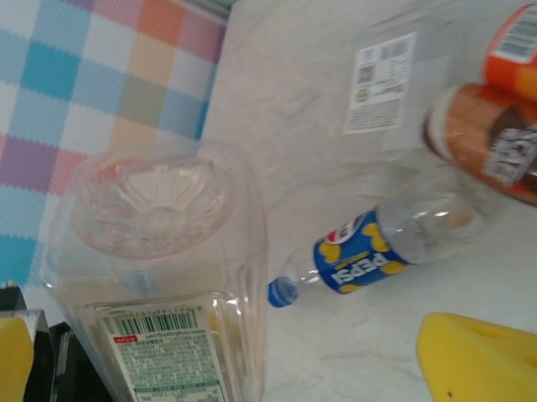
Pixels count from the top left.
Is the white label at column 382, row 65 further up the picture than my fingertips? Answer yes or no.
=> Yes.
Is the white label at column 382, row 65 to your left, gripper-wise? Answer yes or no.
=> no
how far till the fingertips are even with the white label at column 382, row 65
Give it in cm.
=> The white label at column 382, row 65: 29.4 centimeters.
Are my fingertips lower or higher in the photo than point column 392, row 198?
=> In the photo, the fingertips appear lower than point column 392, row 198.
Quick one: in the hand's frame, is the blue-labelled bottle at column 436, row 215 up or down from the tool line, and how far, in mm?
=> Shift 62 millimeters down.
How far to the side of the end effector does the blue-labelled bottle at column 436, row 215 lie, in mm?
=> It comes to 151 millimeters right.
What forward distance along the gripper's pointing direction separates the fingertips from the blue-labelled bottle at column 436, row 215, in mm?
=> Close to 165 millimeters.
